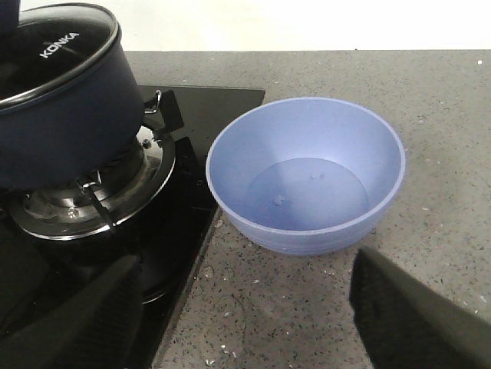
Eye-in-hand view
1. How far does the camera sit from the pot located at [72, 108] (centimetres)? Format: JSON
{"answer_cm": 27.8}
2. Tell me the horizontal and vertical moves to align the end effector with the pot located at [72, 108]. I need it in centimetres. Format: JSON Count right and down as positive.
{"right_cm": -12.7, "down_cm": -2.0}
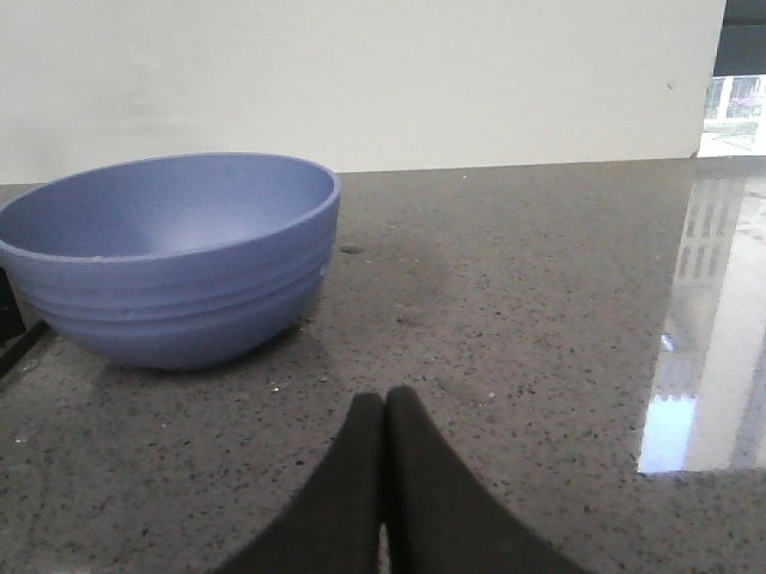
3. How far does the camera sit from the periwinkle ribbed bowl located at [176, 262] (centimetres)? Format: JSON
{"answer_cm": 20.3}
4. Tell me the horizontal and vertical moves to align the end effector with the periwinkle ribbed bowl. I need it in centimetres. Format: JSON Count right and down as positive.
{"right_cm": -7.2, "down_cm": -0.4}
